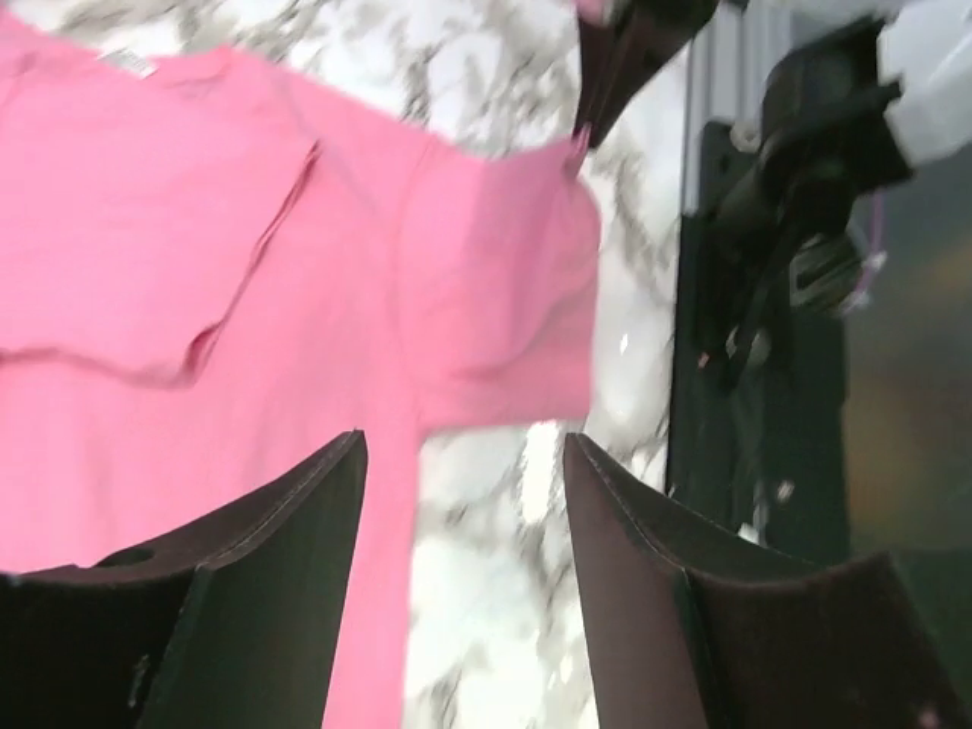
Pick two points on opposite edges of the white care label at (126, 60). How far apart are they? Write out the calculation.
Physical size ≈ 3.1 cm
Endpoints: (107, 52), (153, 72)
Size in the image = √((153 − 107)² + (72 − 52)²) = 50 px
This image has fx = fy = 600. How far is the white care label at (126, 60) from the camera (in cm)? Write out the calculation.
Depth = focal length × physical size / size in the image = 600 × 3.1 / 50 = 37.2 cm
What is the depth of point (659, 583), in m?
0.069
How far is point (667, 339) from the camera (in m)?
0.390
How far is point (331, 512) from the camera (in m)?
0.117
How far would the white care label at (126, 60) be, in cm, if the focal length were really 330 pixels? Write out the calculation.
Depth = focal length × physical size / size in the image = 330 × 3.1 / 50 = 20.5 cm
